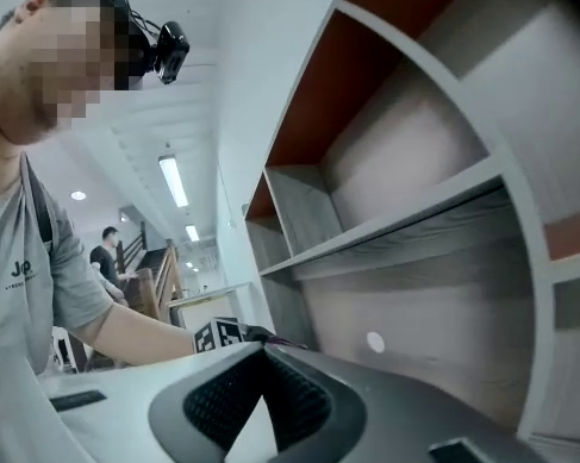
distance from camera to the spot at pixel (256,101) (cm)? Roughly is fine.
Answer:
64 cm
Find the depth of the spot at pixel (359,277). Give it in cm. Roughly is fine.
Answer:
36 cm
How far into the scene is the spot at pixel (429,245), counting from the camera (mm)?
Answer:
216 mm
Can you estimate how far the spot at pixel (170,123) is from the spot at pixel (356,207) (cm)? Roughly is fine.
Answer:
213 cm
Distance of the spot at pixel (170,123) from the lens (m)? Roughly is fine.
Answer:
1.53 m
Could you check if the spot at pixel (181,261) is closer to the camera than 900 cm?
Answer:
yes
